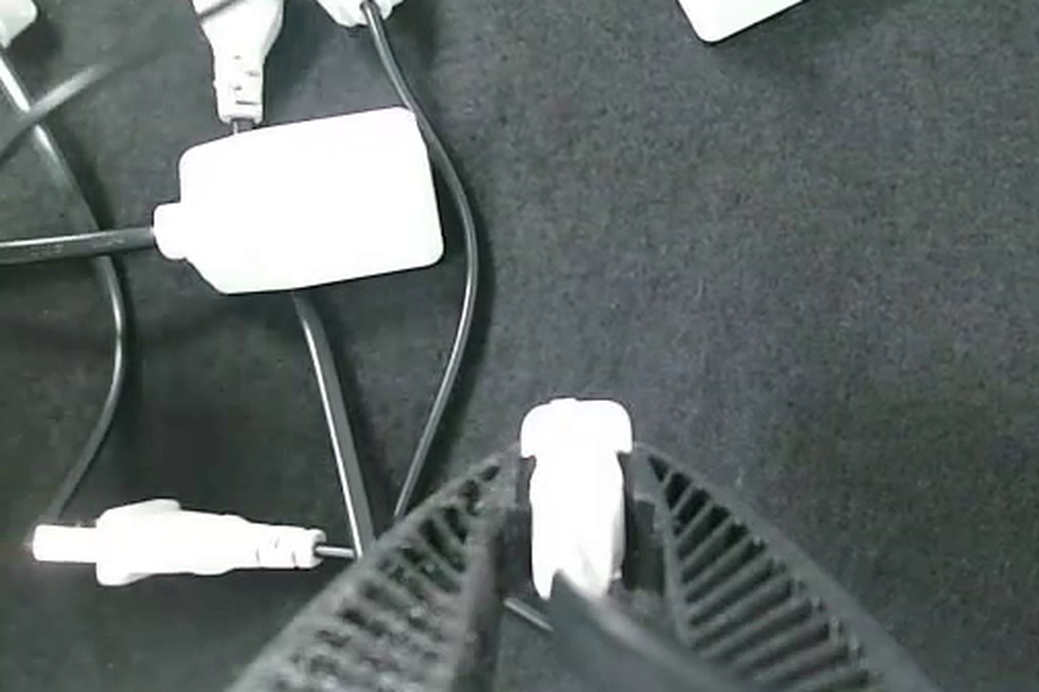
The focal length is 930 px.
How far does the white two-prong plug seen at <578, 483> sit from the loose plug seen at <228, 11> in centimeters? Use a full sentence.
Taking depth into account, the loose plug seen at <228, 11> and the white two-prong plug seen at <578, 483> are 16.0 cm apart.
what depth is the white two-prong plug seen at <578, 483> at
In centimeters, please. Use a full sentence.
The white two-prong plug seen at <578, 483> sits 12.3 cm from the camera.
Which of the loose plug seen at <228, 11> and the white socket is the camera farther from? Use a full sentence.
Between the white socket and the loose plug seen at <228, 11>, the one that lies farther from the camera is the loose plug.
